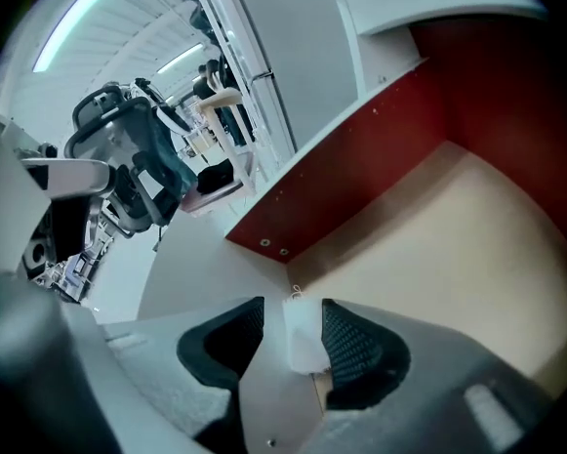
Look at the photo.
Query: what is distance of pixel x=156, y=215 to the camera
[cm]
Result: 74.3
Query: Between pixel x=344, y=123 and pixel x=404, y=187, what's closest to the camera?
Result: pixel x=344, y=123
Query: I'd like the distance from the camera to pixel x=291, y=180. [cm]
Result: 12.9
Query: how far pixel x=404, y=187 from pixel x=156, y=215
[cm]
Result: 109.0
Query: Looking at this photo, what's the depth of pixel x=382, y=260 (cm)?
Result: 13.3
Query: How far off is pixel x=415, y=225 from whoever took this picture (cm)?
Result: 11.7
Query: Report the depth value at pixel x=424, y=232. [cm]
Result: 10.9
Query: Measure how far pixel x=382, y=260 and pixel x=424, y=232 are from each other. [cm]
Result: 5.1
